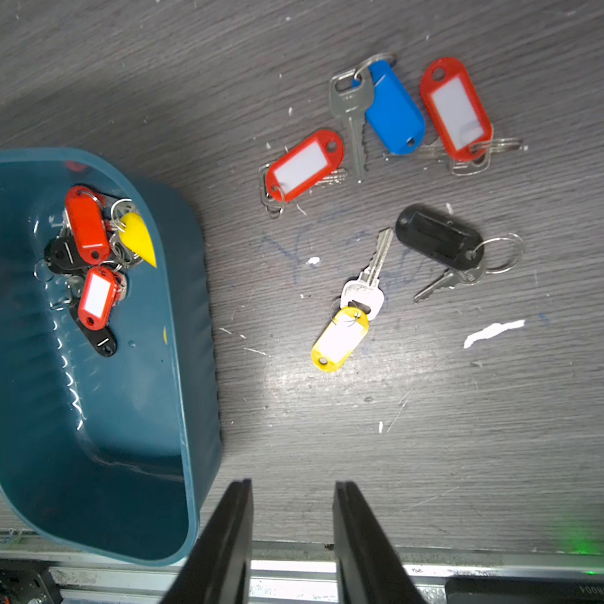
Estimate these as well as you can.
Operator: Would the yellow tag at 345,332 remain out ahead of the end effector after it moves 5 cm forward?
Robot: Yes.
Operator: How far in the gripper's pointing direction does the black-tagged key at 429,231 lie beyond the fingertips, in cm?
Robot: 12.4 cm.
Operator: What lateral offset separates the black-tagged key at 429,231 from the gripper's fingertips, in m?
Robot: Right: 0.069 m.
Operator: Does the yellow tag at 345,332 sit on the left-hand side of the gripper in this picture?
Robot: No.
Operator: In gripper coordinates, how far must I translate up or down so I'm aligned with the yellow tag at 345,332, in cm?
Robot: Down: 2.3 cm.
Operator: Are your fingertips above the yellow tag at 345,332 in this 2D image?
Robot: No.
